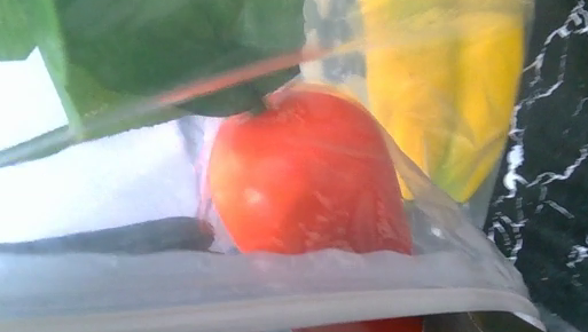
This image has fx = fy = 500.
The camera's distance to point x=547, y=183 is greater than its distance to point x=436, y=323 by 15.2 centimeters.
Point x=487, y=42 is at a depth of 19.6 centimeters.
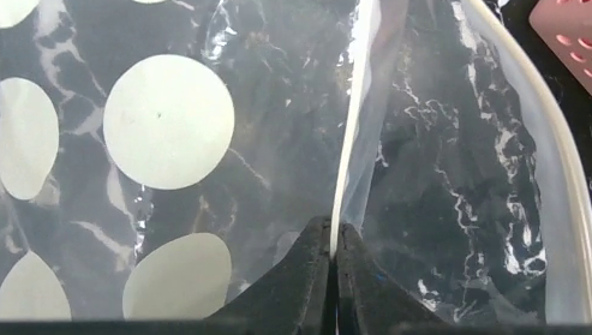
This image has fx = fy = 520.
The camera's distance to point x=539, y=9 is greater than its distance to point x=190, y=41 by 3.7 centimeters.
Point x=357, y=252 is at a depth of 11.4 centimeters.
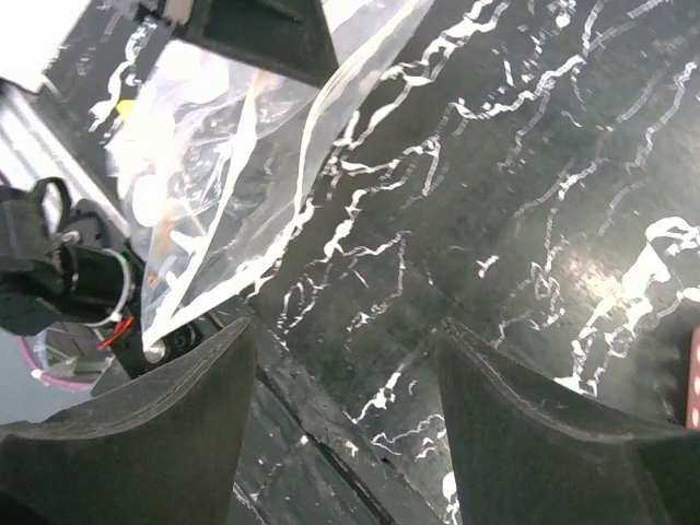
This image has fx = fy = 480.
Point x=126, y=105 is at a depth of 44.6 centimeters.
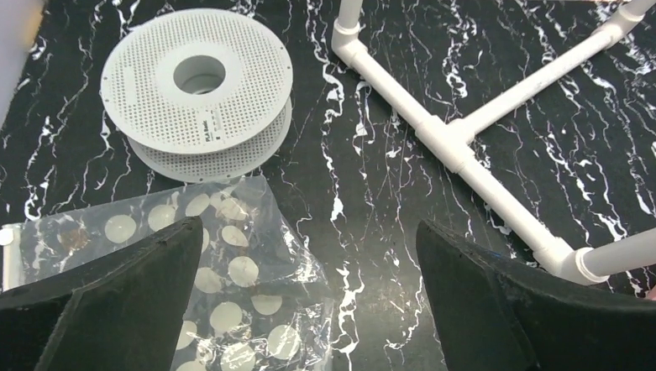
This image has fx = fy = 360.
Point x=125, y=187 is at a depth of 38.4 centimeters.
